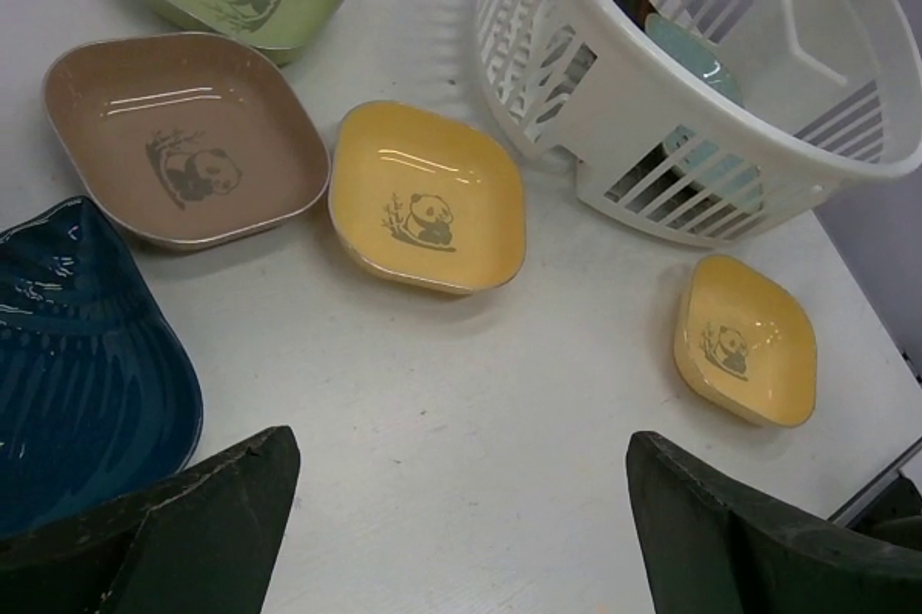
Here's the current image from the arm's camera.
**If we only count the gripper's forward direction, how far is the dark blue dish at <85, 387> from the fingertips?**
Counting only the direction the gripper points, the dark blue dish at <85, 387> is ahead of the jaw tips by 0.11 metres.

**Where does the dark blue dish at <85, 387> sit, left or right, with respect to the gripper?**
The lateral correction needed for the dark blue dish at <85, 387> is to the left.

